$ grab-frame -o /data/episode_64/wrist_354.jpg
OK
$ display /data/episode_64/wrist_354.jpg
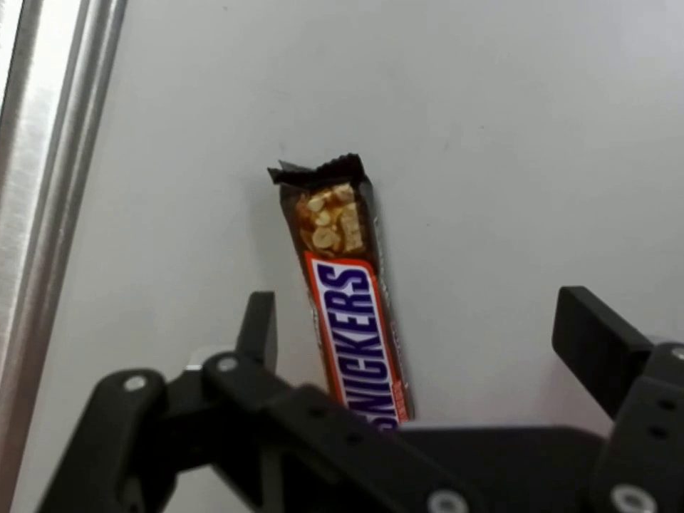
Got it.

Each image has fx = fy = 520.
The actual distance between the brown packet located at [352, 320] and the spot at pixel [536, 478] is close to 113 millimetres.
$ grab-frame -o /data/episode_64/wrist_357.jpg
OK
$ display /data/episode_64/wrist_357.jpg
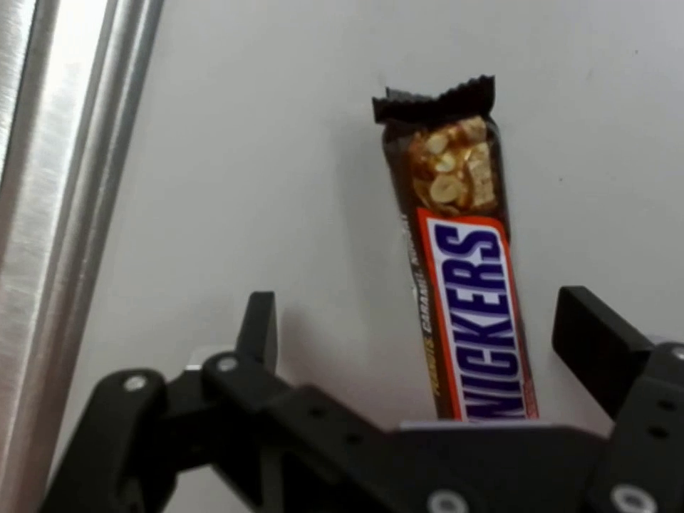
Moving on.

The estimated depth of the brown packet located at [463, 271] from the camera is 149 millimetres.
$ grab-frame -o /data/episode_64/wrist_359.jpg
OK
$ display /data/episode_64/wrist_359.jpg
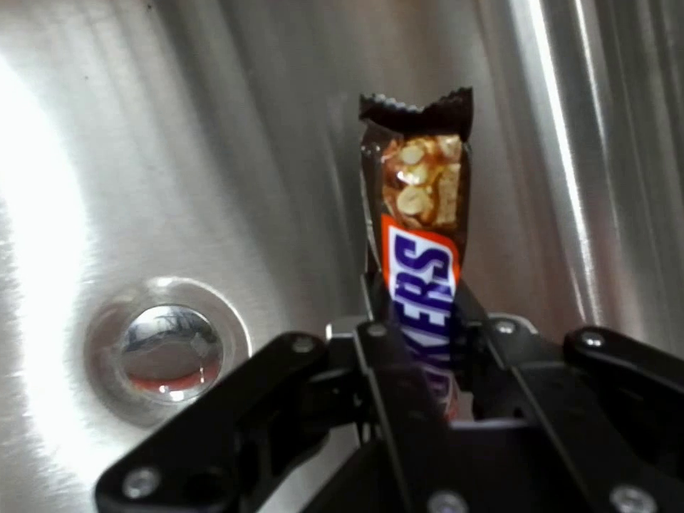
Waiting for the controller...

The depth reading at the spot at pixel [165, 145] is 200 millimetres.
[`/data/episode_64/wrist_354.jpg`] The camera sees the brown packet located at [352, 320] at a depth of 193 millimetres.
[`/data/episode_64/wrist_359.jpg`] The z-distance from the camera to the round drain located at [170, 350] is 220 millimetres.
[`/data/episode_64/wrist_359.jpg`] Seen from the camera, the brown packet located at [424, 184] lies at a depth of 142 millimetres.
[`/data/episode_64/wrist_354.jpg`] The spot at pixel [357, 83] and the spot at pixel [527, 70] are 63 millimetres apart.
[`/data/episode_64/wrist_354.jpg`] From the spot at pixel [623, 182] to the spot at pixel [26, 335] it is 246 millimetres.
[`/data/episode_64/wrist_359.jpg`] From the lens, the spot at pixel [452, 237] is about 145 millimetres away.
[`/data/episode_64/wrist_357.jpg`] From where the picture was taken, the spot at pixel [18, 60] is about 157 millimetres away.
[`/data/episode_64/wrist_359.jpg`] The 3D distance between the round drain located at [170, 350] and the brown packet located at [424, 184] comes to 137 millimetres.
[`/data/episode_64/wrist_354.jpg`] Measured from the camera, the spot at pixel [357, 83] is 193 millimetres away.
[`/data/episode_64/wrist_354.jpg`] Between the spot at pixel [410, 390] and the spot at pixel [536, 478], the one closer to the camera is the spot at pixel [536, 478].
